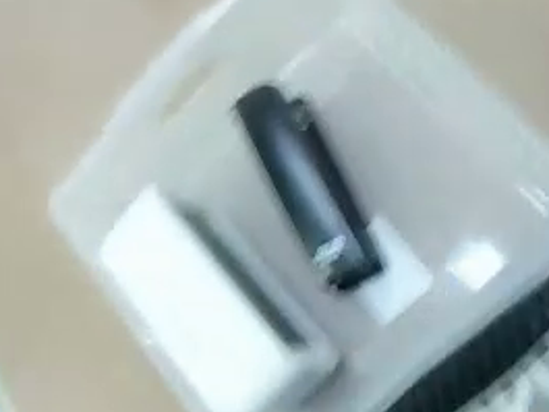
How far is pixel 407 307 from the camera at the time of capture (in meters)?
0.397

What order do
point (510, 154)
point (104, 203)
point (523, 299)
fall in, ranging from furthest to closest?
point (104, 203) > point (510, 154) > point (523, 299)

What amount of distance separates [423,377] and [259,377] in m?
0.093

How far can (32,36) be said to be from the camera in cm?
57.1

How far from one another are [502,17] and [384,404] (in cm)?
23.9

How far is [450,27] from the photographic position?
422mm

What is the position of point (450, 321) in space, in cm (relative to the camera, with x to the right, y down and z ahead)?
(9.3, 6.0, 38.4)

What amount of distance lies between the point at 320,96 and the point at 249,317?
0.154 metres

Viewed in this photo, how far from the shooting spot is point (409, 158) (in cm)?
41.6

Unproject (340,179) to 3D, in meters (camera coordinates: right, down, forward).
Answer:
(0.036, -0.015, 0.412)

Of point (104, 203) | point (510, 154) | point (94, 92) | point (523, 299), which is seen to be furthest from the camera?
point (94, 92)

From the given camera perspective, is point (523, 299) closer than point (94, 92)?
Yes

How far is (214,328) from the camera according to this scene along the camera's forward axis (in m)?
0.362

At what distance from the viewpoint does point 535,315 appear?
276 millimetres

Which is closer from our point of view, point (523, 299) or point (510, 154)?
point (523, 299)

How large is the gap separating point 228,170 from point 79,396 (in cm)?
18.4

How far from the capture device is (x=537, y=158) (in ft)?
1.042

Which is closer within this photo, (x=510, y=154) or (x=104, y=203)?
(x=510, y=154)

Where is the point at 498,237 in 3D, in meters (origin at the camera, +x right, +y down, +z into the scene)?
(0.118, 0.015, 0.384)

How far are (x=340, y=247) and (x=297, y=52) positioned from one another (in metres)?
0.134

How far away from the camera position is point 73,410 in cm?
48.5

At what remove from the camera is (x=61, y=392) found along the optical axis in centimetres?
49.3

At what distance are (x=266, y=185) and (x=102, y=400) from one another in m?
0.180
